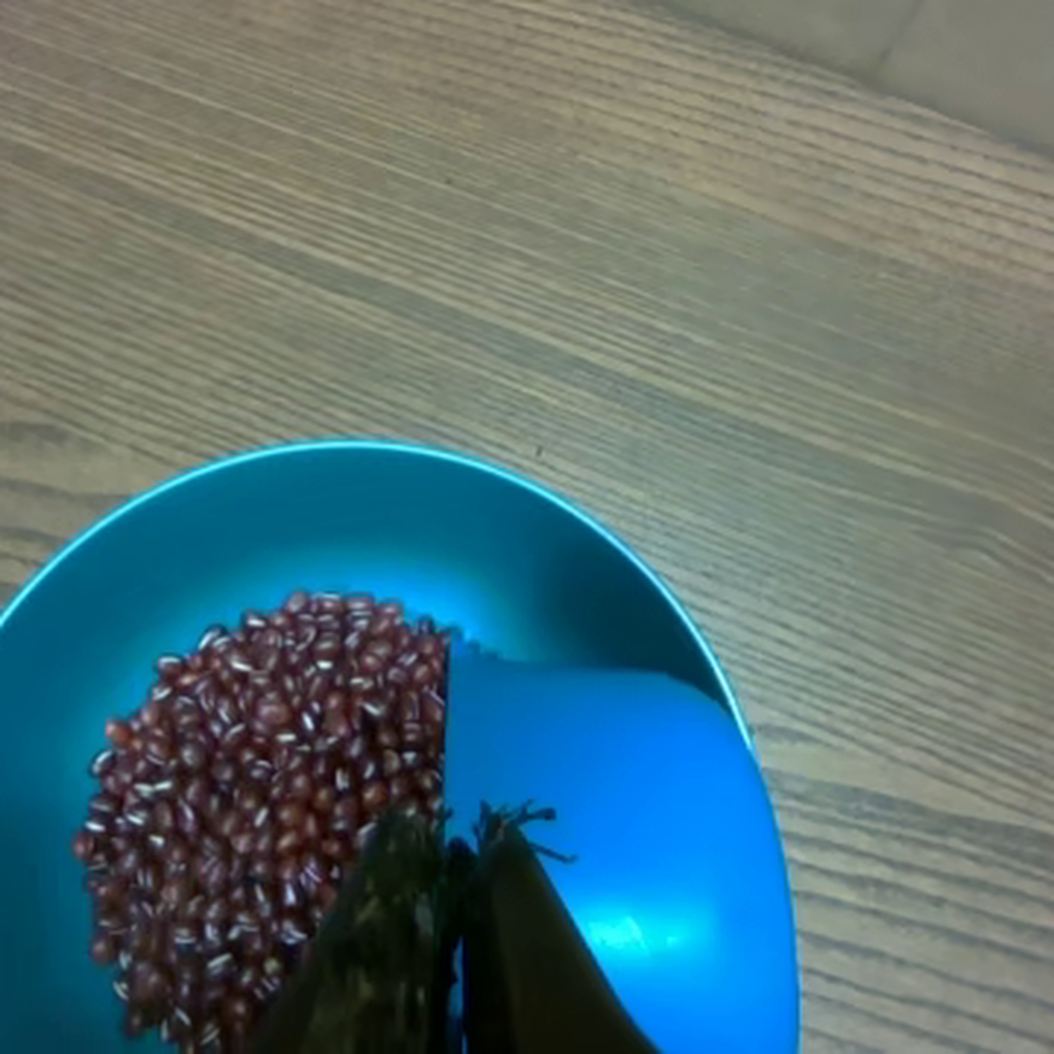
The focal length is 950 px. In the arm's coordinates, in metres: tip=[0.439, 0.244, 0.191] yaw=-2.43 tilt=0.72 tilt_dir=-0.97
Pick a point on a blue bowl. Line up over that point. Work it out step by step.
Blue bowl: at (417, 525)
Spot straight below the gripper: (411, 825)
Offset right in the picture ≈ -0.002 m
Offset up in the picture ≈ 0.071 m
Picture right, in the arm's axes = (cos(yaw), sin(yaw)) = (cos(-2.43), sin(-2.43)) = (-0.757, -0.653)
Picture up, in the arm's axes = (-sin(yaw), cos(yaw)) = (0.653, -0.757)
Move = offset right * picture right + offset up * picture up = -0.002 * (-0.757, -0.653) + 0.071 * (0.653, -0.757) = (0.048, -0.052) m
Target = tip + move = (0.439, 0.244) + (0.048, -0.052) = (0.487, 0.192) m
Length of the move = sqrt(0.048^2 + (-0.052)^2) = 0.071 m
Lined up before the move (within 0.02 m)? 0.071 >= 0.02, so no
